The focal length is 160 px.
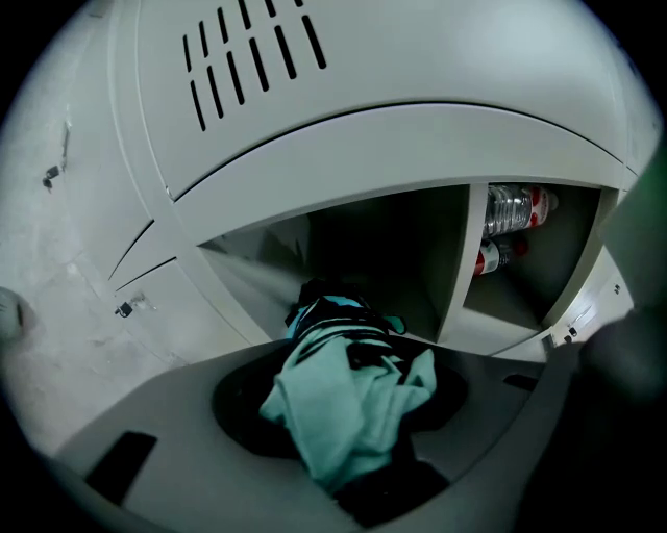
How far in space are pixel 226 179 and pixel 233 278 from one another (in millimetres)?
79

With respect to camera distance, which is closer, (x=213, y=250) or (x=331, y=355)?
(x=331, y=355)

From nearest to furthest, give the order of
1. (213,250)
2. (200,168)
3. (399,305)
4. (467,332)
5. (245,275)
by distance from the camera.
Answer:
(200,168), (213,250), (245,275), (467,332), (399,305)

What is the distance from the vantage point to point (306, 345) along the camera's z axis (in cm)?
9.1

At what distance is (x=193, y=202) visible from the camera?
7.1 cm

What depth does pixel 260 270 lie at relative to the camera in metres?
0.15

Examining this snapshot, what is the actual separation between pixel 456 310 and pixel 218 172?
269 mm

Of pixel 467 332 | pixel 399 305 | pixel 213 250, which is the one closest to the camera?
pixel 213 250

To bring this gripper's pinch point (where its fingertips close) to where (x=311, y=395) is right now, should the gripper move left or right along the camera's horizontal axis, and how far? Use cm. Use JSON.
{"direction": "left", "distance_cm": 1.9}

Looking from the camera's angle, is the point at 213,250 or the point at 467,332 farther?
the point at 467,332

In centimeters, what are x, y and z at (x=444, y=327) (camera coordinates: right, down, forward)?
(16.1, 9.2, 19.3)

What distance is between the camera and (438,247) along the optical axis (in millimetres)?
201

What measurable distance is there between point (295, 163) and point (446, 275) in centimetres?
21.4

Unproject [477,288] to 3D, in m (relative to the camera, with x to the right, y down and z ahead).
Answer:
(0.297, 0.051, 0.257)

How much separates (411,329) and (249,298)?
25.2 centimetres

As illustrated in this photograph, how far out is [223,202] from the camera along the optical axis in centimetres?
7.2

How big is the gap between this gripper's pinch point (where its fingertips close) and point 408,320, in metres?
0.20

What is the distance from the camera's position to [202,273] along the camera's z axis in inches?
3.87

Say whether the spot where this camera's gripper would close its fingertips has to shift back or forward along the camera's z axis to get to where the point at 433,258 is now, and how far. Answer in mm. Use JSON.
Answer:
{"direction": "forward", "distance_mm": 122}

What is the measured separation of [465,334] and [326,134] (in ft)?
1.04

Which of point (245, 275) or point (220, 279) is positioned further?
point (245, 275)

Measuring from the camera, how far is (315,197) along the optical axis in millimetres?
71

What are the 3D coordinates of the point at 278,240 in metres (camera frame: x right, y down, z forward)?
(-0.068, -0.029, 0.187)

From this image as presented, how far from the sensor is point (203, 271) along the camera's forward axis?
3.83 inches

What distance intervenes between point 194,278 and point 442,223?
0.865 feet

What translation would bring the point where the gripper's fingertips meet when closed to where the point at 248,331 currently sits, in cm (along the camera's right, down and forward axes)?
(-9.2, 1.3, 2.8)

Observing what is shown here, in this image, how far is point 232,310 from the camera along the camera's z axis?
121mm
